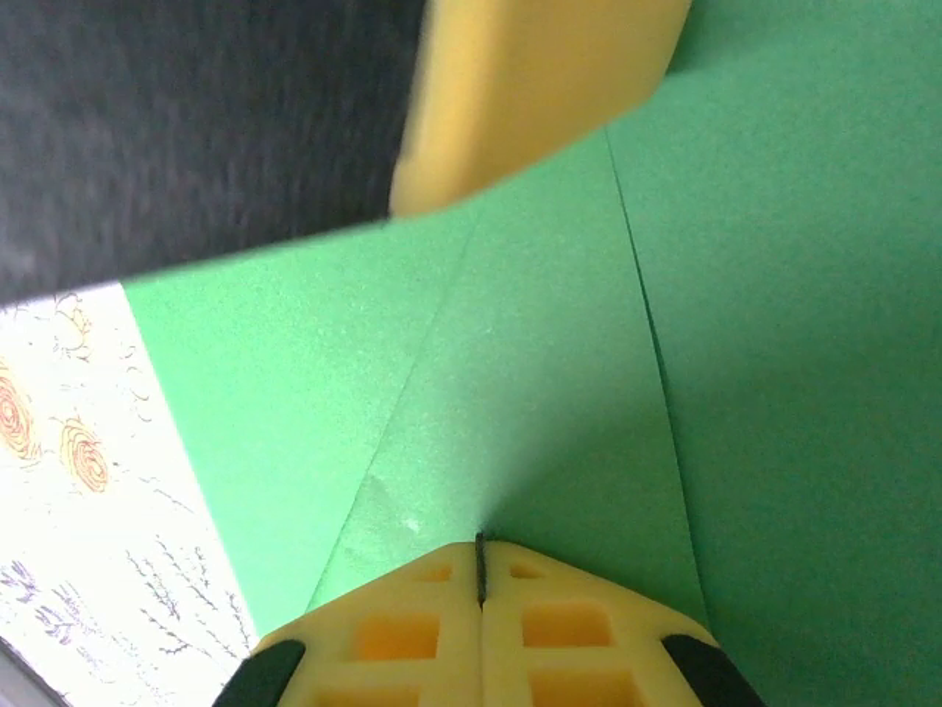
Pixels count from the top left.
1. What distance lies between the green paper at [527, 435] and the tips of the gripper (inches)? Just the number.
1.0
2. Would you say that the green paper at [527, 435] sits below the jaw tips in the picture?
no
